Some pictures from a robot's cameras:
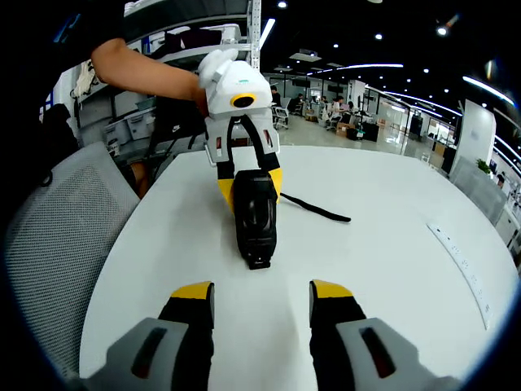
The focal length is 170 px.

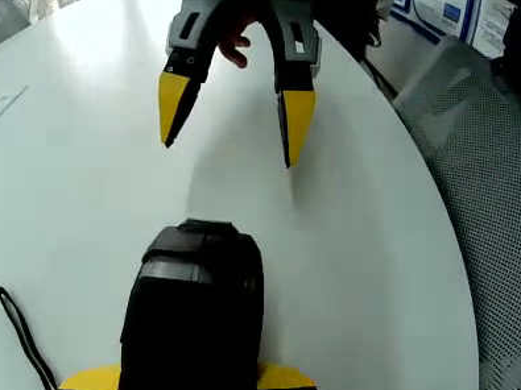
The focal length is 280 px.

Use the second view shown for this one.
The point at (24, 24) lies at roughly 35.7 inches from the camera.
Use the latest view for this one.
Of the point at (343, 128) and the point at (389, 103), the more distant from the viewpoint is the point at (389, 103).
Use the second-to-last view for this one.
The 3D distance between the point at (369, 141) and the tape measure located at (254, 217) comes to 191.2 inches.
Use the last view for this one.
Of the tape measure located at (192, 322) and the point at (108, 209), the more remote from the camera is the point at (108, 209).
